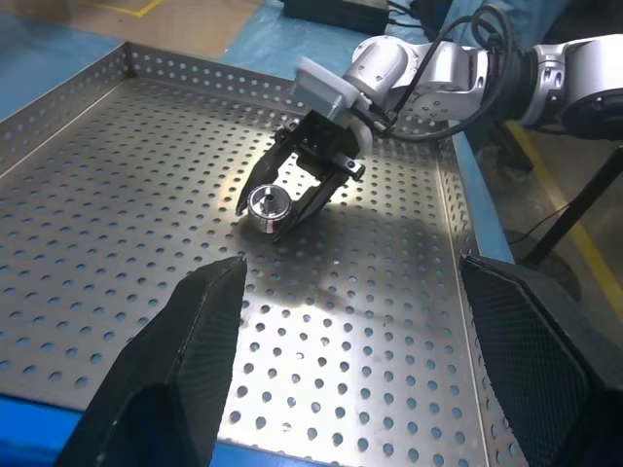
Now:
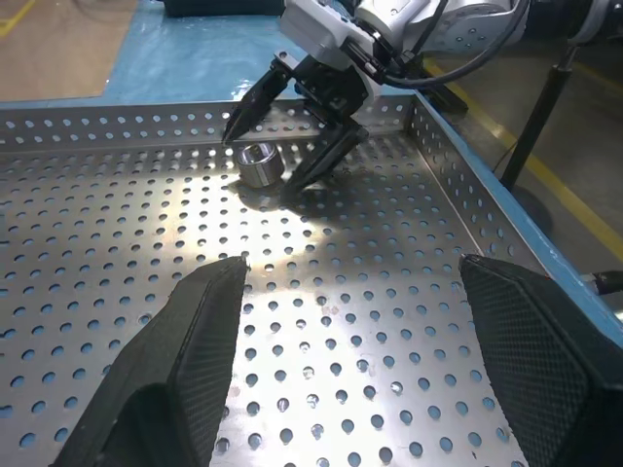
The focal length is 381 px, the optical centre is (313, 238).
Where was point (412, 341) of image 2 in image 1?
[374, 258]
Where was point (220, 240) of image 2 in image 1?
hidden
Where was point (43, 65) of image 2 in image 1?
[183, 28]
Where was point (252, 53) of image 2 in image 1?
[339, 58]
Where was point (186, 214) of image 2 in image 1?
[254, 149]
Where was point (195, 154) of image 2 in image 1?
[272, 115]
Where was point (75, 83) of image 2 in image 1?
[202, 46]
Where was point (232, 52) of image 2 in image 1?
[323, 53]
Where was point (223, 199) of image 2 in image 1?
hidden
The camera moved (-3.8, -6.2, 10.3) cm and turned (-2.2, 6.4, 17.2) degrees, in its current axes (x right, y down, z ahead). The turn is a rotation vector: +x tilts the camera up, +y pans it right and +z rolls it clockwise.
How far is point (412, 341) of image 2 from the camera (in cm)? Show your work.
Same point in image 1: (374, 258)
Lens distortion: small
Without the rotation = (374, 258) rotated by (2.2, -6.4, -17.2) degrees = (333, 231)
Disparity in y = 231 - 341 = -110 px
Pixels from centre = 231 - 238 = -7 px
Depth = (focal length * move down - pixels from centre * move ahead) / disparity = (381 * (-6.2) - (-7) * 10.3) / (-110) = (-2362.2 - (-72.1)) / (-110) = -2290.1 / (-110) = 20.8 cm
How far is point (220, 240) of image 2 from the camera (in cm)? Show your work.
Same point in image 1: hidden, so can't triangulate
Depth by eye ~ 26.6 cm
